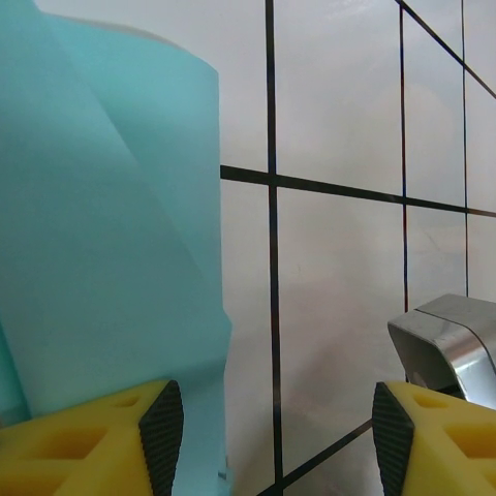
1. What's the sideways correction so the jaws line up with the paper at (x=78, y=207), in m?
left: 0.042
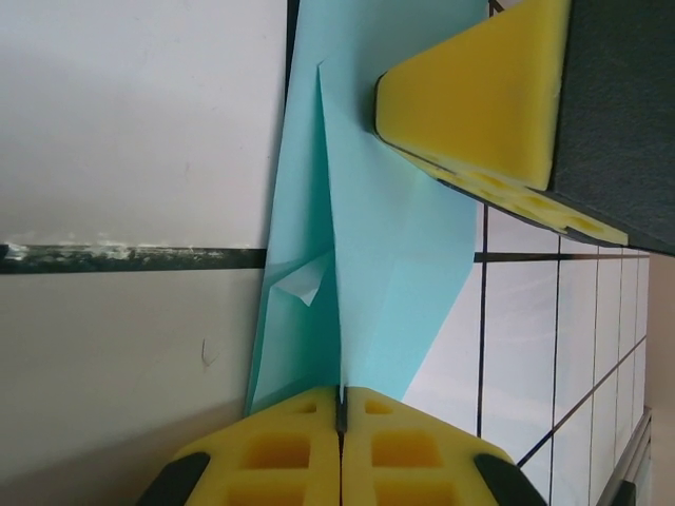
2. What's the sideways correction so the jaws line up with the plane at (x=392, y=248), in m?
right: 0.014
